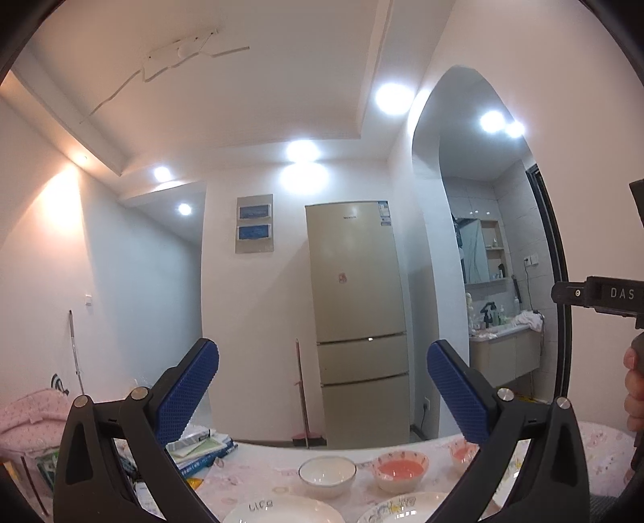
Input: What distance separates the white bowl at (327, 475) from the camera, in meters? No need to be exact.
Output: Approximately 0.4m
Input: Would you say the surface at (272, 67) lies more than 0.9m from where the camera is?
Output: Yes
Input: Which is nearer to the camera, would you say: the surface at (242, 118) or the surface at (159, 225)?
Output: The surface at (242, 118)
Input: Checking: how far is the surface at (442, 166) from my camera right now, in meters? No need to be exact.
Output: Approximately 2.0m
